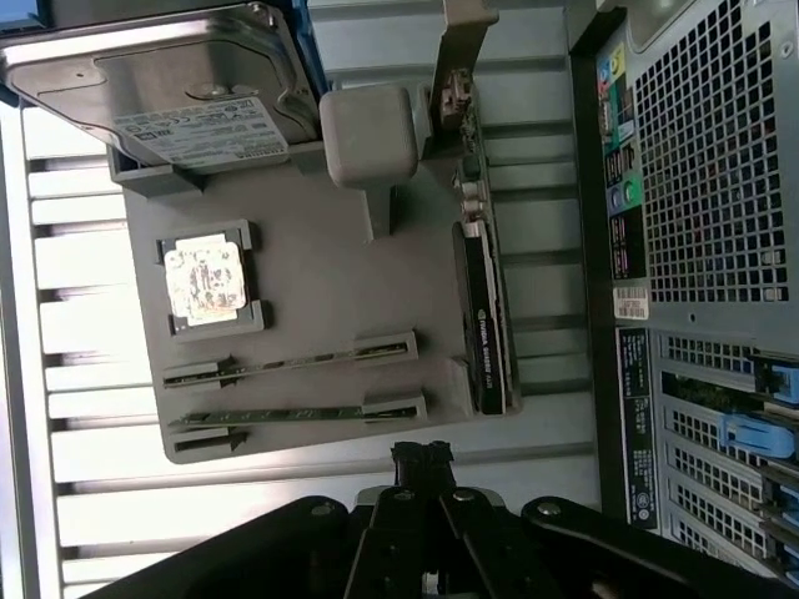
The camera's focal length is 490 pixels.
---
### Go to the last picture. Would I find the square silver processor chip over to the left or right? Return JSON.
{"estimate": "left"}

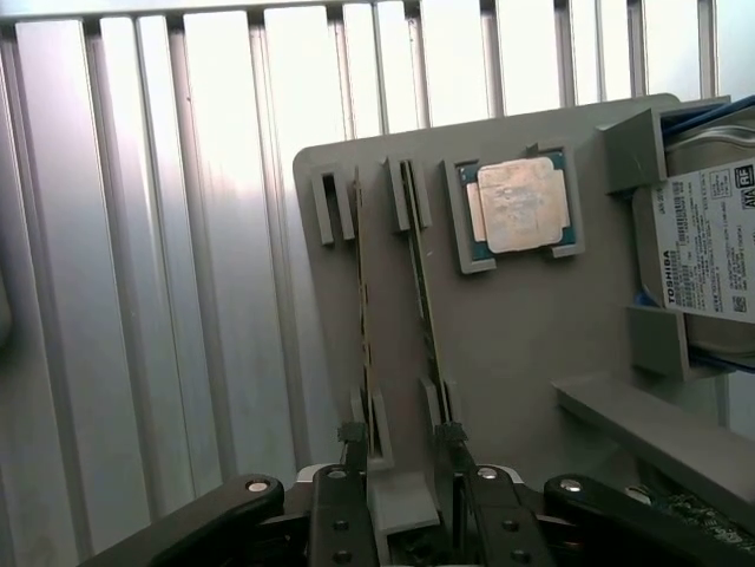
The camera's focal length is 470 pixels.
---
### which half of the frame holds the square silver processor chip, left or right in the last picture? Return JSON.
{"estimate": "right"}

